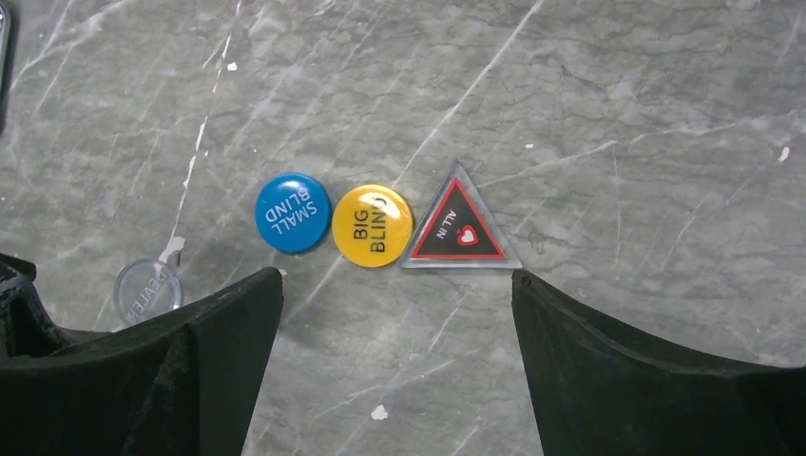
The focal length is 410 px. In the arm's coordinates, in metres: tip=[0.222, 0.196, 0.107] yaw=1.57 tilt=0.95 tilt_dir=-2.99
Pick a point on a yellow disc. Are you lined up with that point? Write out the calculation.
Yellow disc: at (374, 218)
Where the gripper would land if lowered straight down: (436, 268)
Error right in the picture ≈ -0.037 m
Error up in the picture ≈ 0.029 m
Picture right, in the arm's axes = (cos(yaw), sin(yaw)) = (cos(1.57), sin(1.57)) = (0.001, 1.000)
Picture up, in the arm's axes = (-sin(yaw), cos(yaw)) = (-1.000, 0.001)
Move = error right · picture right + error up · picture up = -0.037 · (0.001, 1.000) + 0.029 · (-1.000, 0.001) = (-0.029, -0.037) m
Goal = tip + move = (0.222, 0.196) + (-0.029, -0.037) = (0.193, 0.159) m
Length of the move = √((-0.029)² + (-0.037)²) = 0.047 m
Lined up (within 0.02 m)? 0.047 ≥ 0.02, so no
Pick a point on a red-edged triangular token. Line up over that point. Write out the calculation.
Red-edged triangular token: at (457, 241)
Where the gripper would land if lowered straight down: (436, 268)
Error right in the picture ≈ 0.013 m
Error up in the picture ≈ 0.015 m
Picture right, in the arm's axes = (cos(yaw), sin(yaw)) = (cos(1.57), sin(1.57)) = (0.001, 1.000)
Picture up, in the arm's axes = (-sin(yaw), cos(yaw)) = (-1.000, 0.001)
Move = error right · picture right + error up · picture up = 0.013 · (0.001, 1.000) + 0.015 · (-1.000, 0.001) = (-0.015, 0.013) m
Goal = tip + move = (0.222, 0.196) + (-0.015, 0.013) = (0.207, 0.209) m
Length of the move = √((-0.015)² + 0.013²) = 0.01985 m
Lined up before moving (within 0.02 m)? 0.01985 < 0.02, so yes
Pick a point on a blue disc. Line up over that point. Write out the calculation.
Blue disc: at (292, 206)
Where the gripper would land if lowered straight down: (436, 268)
Error right in the picture ≈ -0.090 m
Error up in the picture ≈ 0.037 m
Picture right, in the arm's axes = (cos(yaw), sin(yaw)) = (cos(1.57), sin(1.57)) = (0.001, 1.000)
Picture up, in the arm's axes = (-sin(yaw), cos(yaw)) = (-1.000, 0.001)
Move = error right · picture right + error up · picture up = -0.090 · (0.001, 1.000) + 0.037 · (-1.000, 0.001) = (-0.037, -0.090) m
Goal = tip + move = (0.222, 0.196) + (-0.037, -0.090) = (0.185, 0.106) m
Length of the move = √((-0.037)² + (-0.090)²) = 0.097 m
Lined up before moving (within 0.02 m)? 0.097 ≥ 0.02, so no
